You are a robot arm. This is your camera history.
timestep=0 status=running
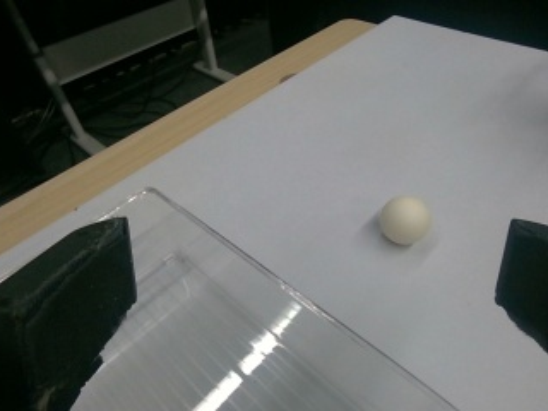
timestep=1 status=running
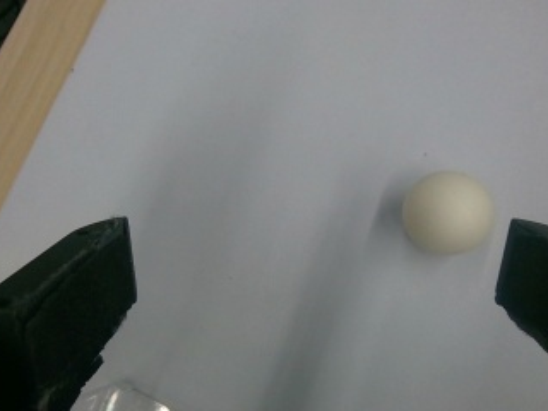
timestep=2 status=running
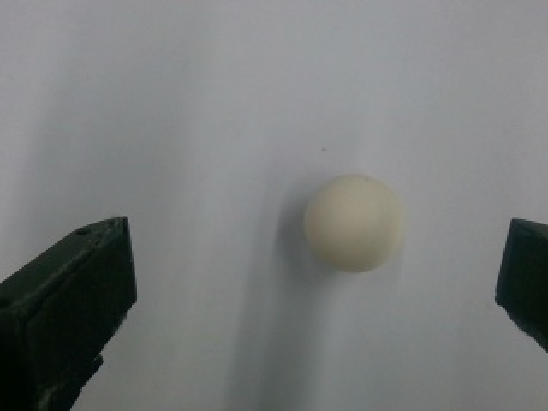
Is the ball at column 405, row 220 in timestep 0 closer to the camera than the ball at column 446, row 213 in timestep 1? No.
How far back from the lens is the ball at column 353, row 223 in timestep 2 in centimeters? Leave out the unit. 14.0
